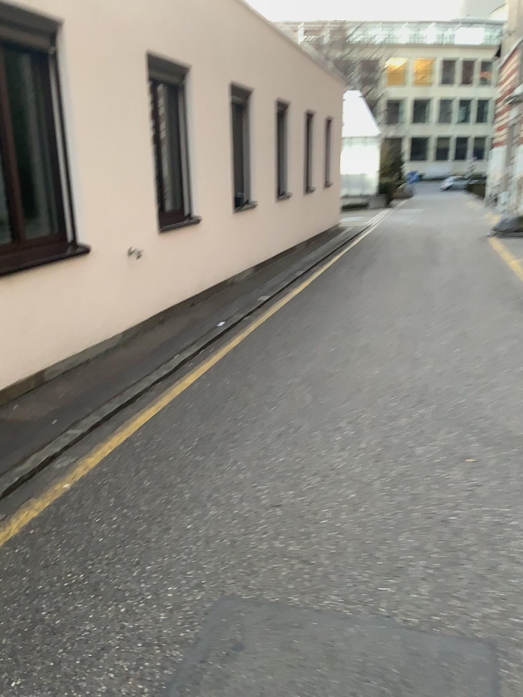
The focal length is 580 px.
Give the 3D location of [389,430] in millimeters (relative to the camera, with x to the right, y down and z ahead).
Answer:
(831, 576, 3730)

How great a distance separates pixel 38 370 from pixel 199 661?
3.04 m

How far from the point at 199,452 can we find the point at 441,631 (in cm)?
183

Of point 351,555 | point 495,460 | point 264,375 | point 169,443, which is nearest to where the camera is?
point 351,555

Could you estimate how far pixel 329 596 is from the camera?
2.24 metres

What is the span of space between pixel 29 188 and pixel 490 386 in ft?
12.5

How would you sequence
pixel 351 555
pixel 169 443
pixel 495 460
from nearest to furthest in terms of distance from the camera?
1. pixel 351 555
2. pixel 495 460
3. pixel 169 443

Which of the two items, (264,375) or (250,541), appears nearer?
(250,541)

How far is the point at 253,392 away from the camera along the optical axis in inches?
176

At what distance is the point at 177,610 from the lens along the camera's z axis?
2.20 metres

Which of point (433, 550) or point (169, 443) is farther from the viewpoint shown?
point (169, 443)

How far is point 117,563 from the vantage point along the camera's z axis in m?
2.48

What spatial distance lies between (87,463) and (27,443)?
1.57 ft

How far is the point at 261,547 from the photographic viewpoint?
101 inches

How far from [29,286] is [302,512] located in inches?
107

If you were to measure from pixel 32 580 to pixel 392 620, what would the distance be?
57.1 inches

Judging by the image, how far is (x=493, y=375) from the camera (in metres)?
4.61

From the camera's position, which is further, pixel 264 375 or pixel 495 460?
pixel 264 375

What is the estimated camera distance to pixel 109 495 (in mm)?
3047

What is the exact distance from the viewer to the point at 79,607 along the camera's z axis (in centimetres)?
223

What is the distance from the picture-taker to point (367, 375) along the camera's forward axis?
473 centimetres

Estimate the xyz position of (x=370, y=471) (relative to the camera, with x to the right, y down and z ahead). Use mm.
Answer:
(612, 725, 3223)

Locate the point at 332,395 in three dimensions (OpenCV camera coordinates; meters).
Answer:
(0.54, 0.41, 4.37)
